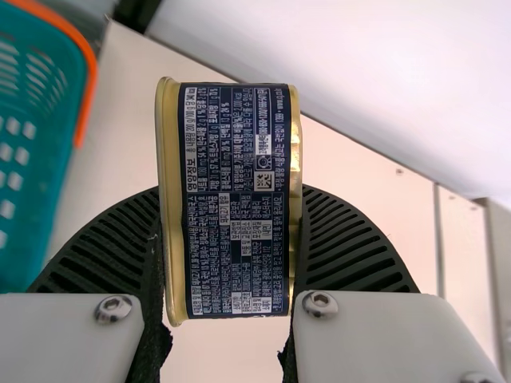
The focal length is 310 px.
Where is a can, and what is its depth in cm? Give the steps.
Position in the image: (229, 137)
Edge pixels: (225, 84), (239, 316)
Size in pixels = √((239 - 225)² + (316 - 84)²) = 232 px
Physical size ≈ 8.1 cm
Distance from the camera = focal length × physical size / size in pixels = 310 × 8.1 / 232 = 10.8 cm
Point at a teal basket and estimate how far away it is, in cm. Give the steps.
Position in the image: (43, 65)
Edge pixels: (43, 21), (43, 261)
Size in pixels = 261 - 21 = 240 px
Physical size ≈ 22.4 cm
Distance from the camera = focal length × physical size / size in pixels = 310 × 22.4 / 240 = 28.9 cm
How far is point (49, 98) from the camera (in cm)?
32.5
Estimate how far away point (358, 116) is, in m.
0.586
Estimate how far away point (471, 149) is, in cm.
66.9
